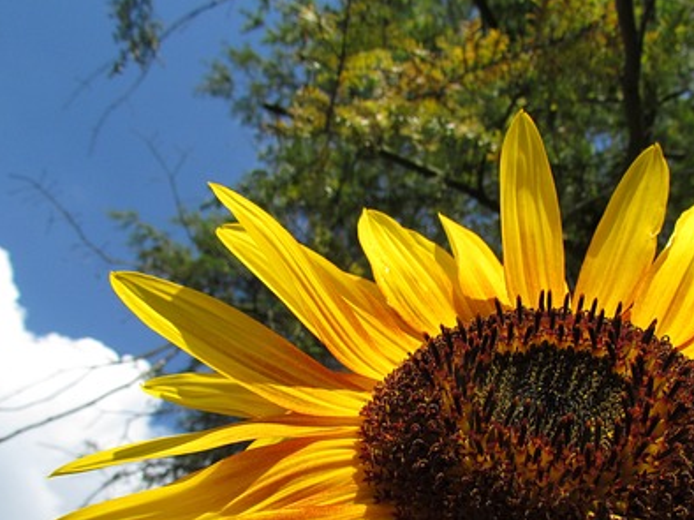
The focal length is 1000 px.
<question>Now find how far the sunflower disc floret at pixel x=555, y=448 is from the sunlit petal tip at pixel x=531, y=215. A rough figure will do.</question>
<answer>3 inches.</answer>
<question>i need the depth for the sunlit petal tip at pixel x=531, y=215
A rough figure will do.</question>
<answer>10 inches.</answer>
